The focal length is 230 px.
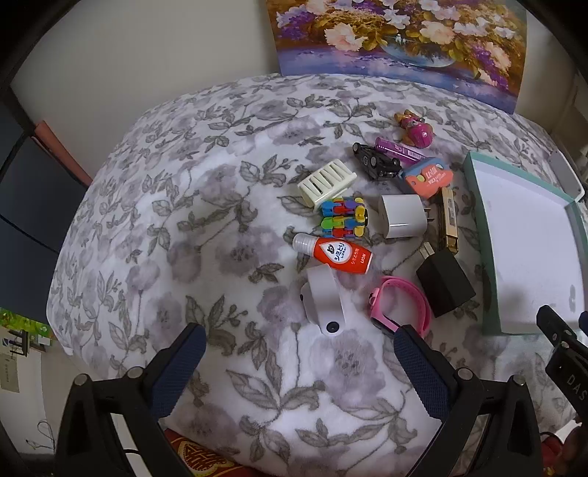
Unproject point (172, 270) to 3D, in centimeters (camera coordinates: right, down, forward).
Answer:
(-14.9, 1.5, 24.0)

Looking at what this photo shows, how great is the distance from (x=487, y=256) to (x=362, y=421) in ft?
0.66

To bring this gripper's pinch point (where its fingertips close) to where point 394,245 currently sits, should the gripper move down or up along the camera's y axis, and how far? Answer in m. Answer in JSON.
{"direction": "up", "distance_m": 0.048}

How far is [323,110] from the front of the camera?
290mm

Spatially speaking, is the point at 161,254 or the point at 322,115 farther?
the point at 322,115

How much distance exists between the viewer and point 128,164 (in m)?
0.37

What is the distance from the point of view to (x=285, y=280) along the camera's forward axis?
0.21 metres

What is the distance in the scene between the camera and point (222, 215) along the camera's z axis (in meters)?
0.26

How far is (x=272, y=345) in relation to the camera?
0.19 meters

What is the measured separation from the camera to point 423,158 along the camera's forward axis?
0.23m

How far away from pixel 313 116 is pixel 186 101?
0.40 meters

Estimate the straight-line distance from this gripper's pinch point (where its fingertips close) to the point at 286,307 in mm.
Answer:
76

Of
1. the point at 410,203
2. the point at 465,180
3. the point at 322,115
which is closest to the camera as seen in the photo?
the point at 410,203

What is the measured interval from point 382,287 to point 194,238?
8.40 inches

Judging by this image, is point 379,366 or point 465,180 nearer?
point 379,366

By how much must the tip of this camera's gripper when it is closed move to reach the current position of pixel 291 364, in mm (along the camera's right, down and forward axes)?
(-5, 59, 53)

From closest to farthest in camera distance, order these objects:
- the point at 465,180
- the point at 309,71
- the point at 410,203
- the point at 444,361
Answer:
the point at 444,361, the point at 410,203, the point at 465,180, the point at 309,71

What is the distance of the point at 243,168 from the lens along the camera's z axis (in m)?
0.28

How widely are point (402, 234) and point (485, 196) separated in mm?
154

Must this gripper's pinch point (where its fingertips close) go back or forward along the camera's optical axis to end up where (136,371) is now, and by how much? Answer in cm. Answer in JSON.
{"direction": "back", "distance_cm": 7.0}

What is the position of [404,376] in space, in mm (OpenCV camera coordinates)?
(93, 104, 163)

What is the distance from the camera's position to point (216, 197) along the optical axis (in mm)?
269

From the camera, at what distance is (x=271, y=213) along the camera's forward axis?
0.25 meters

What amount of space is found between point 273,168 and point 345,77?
1.005 ft

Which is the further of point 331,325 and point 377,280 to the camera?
point 377,280

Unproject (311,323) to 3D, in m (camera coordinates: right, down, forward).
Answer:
(0.012, 0.058, 0.196)

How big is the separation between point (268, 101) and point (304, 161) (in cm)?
19.9
